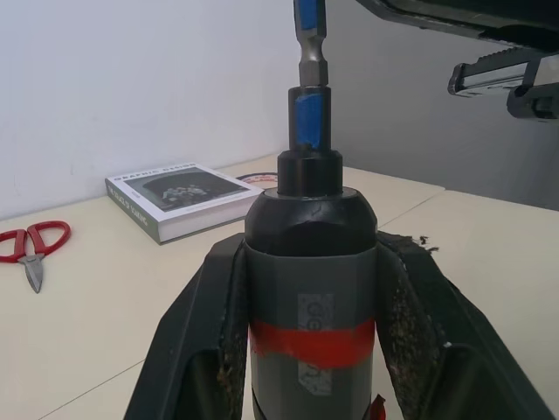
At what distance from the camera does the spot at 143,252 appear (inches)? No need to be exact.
Looks like 18 inches.
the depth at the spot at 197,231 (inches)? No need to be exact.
The camera is 20 inches from the spot at 197,231.
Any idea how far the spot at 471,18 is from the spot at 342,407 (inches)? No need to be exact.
Around 4 inches, point to point.
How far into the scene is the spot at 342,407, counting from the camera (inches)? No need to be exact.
Around 3 inches.
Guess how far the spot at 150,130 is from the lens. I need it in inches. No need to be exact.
It's roughly 27 inches from the lens.
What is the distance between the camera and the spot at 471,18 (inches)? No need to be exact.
It's 3 inches away.
